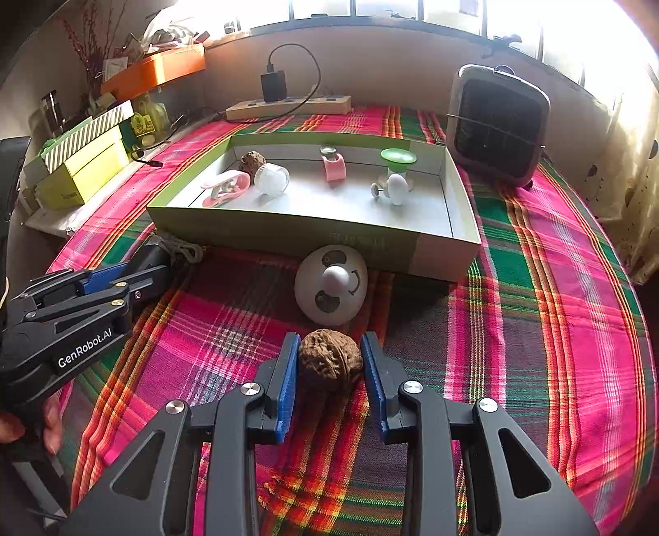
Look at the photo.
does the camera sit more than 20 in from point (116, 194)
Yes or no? no
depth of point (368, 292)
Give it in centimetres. Roughly 15.1 cm.
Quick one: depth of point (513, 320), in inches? 5.1 in or so.
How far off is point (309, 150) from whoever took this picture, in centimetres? It's about 25.0 cm away.
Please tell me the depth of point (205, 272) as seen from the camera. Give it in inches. Maybe 6.5 in.
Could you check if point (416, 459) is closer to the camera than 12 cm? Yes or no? yes
